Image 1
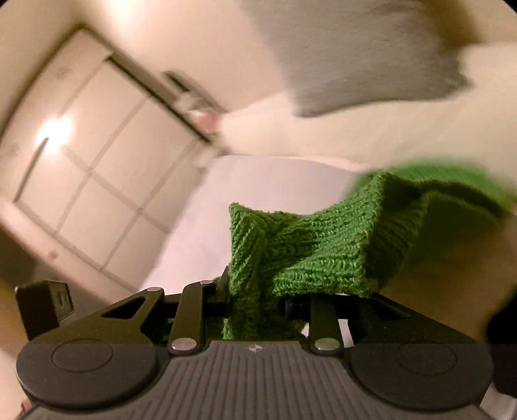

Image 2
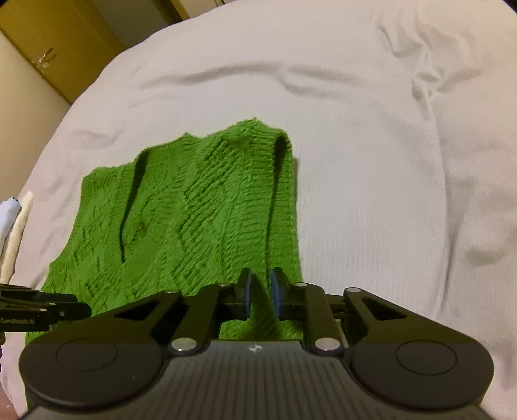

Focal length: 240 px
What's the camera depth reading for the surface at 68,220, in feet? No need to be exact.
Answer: 1 ft.
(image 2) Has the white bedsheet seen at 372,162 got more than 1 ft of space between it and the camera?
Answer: No.
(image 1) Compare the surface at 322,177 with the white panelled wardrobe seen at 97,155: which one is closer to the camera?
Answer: The surface at 322,177.
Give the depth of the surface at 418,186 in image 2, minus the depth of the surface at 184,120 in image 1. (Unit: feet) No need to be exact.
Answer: -6 ft.
